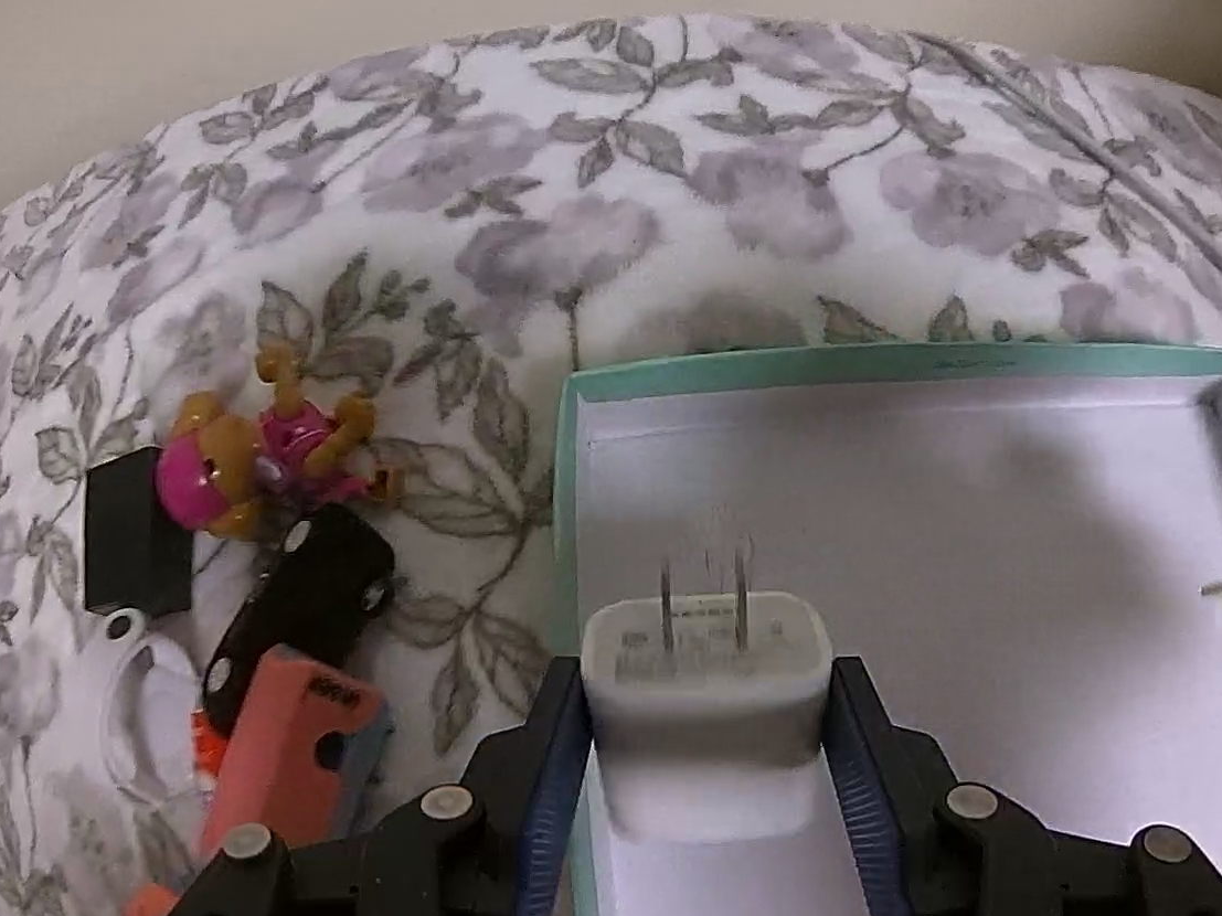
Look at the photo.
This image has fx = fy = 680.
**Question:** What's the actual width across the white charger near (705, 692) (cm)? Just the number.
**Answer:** 4.0

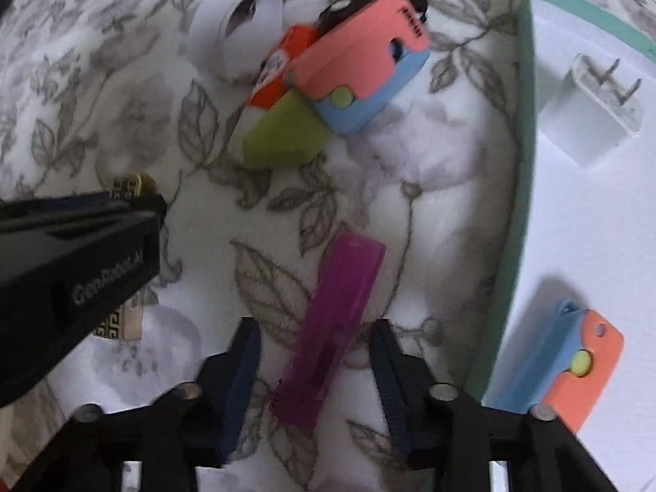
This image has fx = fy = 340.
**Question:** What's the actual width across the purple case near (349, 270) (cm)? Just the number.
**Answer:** 2.0

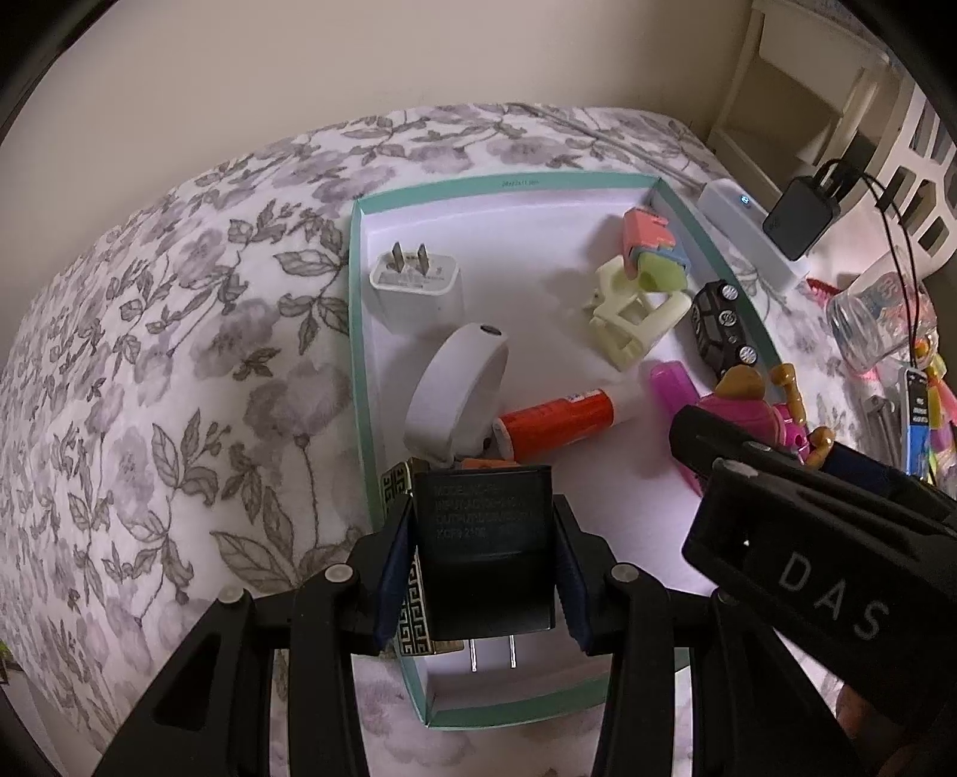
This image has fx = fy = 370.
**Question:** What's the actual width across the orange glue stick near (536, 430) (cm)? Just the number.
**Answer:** 2.0

